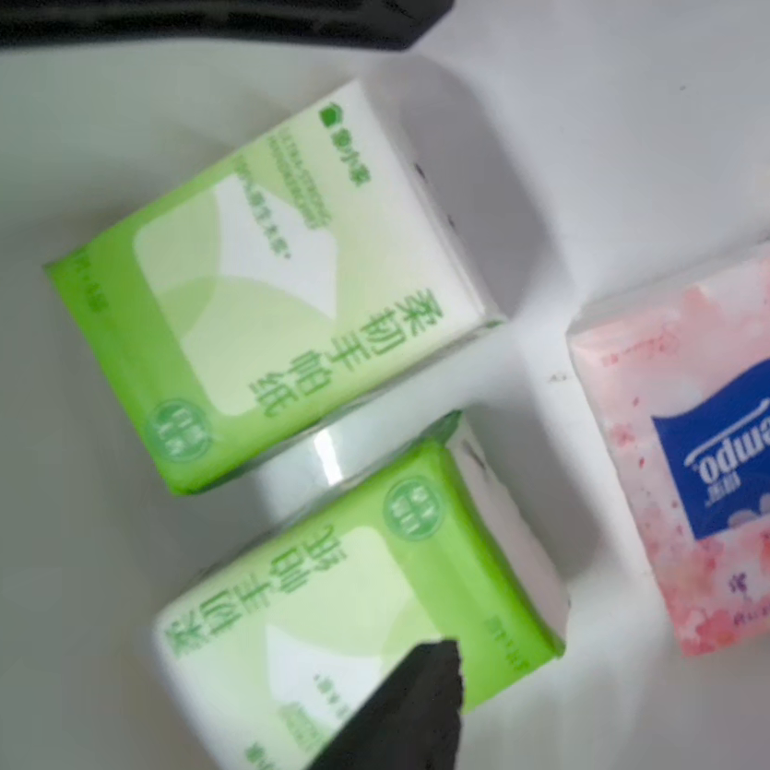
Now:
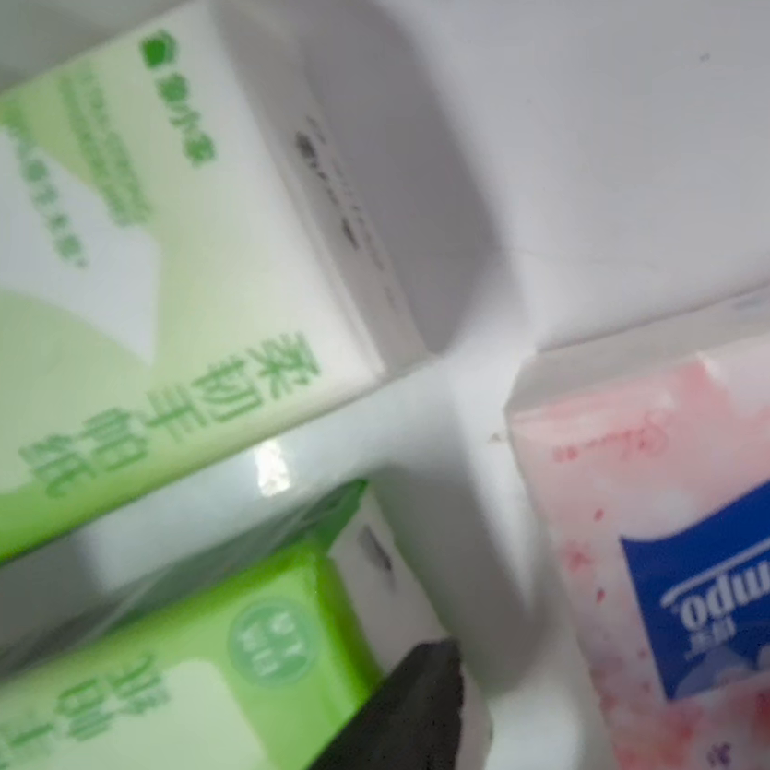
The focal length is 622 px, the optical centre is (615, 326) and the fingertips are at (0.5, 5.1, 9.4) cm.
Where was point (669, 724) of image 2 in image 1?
[699, 559]
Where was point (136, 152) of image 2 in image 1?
[319, 181]
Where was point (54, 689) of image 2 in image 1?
[268, 557]
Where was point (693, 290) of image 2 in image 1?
[690, 254]
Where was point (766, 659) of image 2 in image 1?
[766, 505]
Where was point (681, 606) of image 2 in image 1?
[699, 465]
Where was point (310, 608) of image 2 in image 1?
[436, 481]
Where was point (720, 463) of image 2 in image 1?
[717, 356]
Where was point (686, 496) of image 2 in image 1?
[695, 382]
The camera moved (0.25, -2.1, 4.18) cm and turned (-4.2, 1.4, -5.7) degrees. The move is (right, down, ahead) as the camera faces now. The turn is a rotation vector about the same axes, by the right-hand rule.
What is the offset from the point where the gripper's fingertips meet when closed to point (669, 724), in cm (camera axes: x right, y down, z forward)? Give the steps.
Match in image 1: (699, 559)
Lens distortion: small
Without the rotation = (699, 559) rotated by (4.2, -1.4, 5.7) degrees = (661, 514)
Parallax in y = 514 - 724 = -210 px
Pixels from centre = 514 - 326 = 188 px
Depth = (focal length * move down - pixels from centre * move ahead) / parallax = (622 * (-2.1) - 188 * 4.18) / (-210) = (-1306.2 - 785.84) / (-210) = -2092.04 / (-210) = 10.0 cm
Right of the camera: about 0.9 cm
Down from the camera: about 6.0 cm
From the fingertips = (right, down, depth) - fingertips = (0.9, 6.0, 10.0) - (0.5, 5.1, 9.4) = (0.4, 0.9, 0.6) cm
Is that point where the fingertips would close? maybe
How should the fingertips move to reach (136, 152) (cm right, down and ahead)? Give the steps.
Match in image 1: (319, 181)
Lens distortion: small
Without the rotation = (319, 181) rotated by (4.2, -1.4, 5.7) degrees = (312, 99)
Parallax in x = 312 - 136 = 176 px
Pixels from centre = 312 - 615 = -303 px
Depth = (focal length * move right - pixels from centre * move ahead) / parallax = (622 * 0.25 - (-303) * 4.18) / 176 = (155.5 - (-1266.54)) / 176 = 1422.04 / 176 = 8.1 cm
Right of the camera: about -6.3 cm
Down from the camera: about -2.1 cm
From the fingertips = (right, down, depth) - fingertips = (-6.3, -2.1, 8.1) - (0.5, 5.1, 9.4) = (-6.8, -7.2, -1.3) cm
Is that point where the fingertips would close? no
